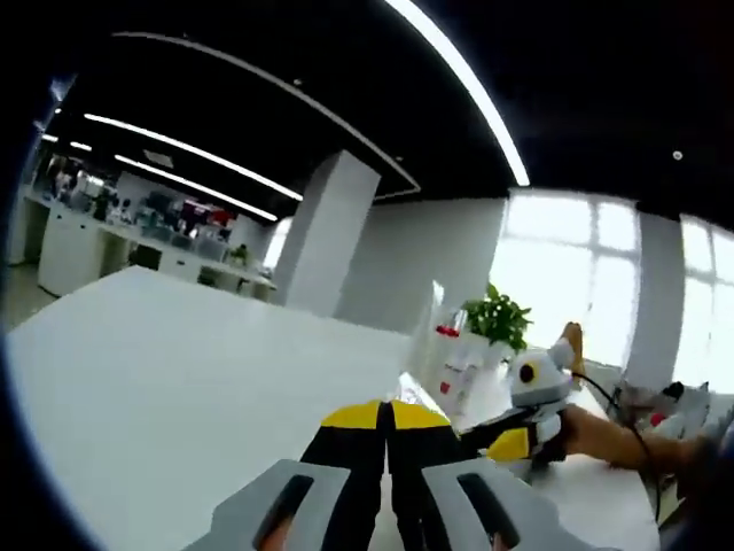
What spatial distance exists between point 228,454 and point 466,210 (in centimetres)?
324.5

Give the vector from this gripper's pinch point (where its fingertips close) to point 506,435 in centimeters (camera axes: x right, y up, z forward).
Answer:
(12.0, -8.4, 4.8)

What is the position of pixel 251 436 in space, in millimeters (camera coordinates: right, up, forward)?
(-108, -124, 157)

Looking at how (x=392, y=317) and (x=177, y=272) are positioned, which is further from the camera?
(x=392, y=317)

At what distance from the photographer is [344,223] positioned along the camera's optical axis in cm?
291.9

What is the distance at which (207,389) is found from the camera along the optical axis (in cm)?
19.0

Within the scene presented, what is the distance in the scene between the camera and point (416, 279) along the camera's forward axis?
3.15 m

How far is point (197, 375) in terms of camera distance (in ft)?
0.67

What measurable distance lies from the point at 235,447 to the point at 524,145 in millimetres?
2861

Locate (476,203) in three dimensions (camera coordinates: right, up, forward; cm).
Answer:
(124.7, 110.5, 281.2)

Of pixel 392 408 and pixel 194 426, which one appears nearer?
pixel 392 408

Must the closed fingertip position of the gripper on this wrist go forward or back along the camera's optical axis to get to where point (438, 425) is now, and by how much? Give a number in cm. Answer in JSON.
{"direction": "back", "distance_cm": 4.3}

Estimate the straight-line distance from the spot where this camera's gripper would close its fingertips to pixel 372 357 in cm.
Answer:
51.3

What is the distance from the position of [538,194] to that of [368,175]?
220.6 cm

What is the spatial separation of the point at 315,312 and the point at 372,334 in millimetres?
1942

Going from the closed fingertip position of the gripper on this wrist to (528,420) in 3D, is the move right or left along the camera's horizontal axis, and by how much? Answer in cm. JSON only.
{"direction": "right", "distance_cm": 15.5}

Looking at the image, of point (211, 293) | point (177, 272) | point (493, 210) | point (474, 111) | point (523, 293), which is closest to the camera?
point (211, 293)

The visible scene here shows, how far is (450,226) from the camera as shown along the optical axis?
9.852 feet

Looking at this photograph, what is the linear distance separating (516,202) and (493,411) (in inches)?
112.38

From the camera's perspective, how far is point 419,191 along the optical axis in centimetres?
343.0

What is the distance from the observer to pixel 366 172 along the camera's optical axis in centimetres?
298.8

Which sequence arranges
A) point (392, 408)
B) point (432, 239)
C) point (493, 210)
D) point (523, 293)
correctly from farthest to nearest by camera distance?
point (432, 239) → point (493, 210) → point (523, 293) → point (392, 408)

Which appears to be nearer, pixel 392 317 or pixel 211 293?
pixel 211 293

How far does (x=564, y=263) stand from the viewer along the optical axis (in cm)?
197.1

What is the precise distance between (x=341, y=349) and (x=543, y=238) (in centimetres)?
257.2

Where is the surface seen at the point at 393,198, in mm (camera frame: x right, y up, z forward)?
(244, 1543, 3886)

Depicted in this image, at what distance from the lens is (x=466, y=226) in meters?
2.85
